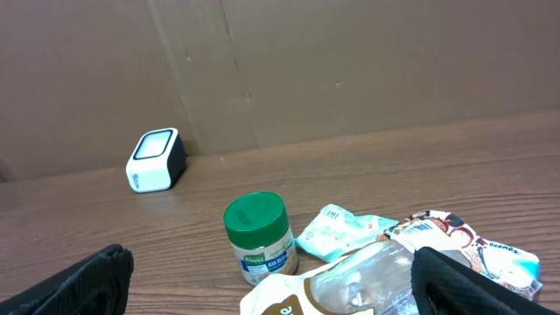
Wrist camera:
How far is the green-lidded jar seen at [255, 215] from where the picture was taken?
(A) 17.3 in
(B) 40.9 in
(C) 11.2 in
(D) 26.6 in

(C) 11.2 in

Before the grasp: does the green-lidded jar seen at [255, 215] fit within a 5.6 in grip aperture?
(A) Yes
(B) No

(A) Yes

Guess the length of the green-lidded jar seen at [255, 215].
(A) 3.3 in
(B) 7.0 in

(A) 3.3 in

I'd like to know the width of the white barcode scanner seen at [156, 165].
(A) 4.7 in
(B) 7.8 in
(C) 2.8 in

(A) 4.7 in

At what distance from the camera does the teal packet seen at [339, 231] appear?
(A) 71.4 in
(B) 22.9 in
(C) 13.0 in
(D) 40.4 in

(C) 13.0 in

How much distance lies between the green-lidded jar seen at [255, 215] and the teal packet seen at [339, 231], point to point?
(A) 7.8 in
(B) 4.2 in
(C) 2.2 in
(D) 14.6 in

(B) 4.2 in

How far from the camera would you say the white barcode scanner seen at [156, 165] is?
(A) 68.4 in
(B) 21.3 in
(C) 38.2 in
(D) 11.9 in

(B) 21.3 in

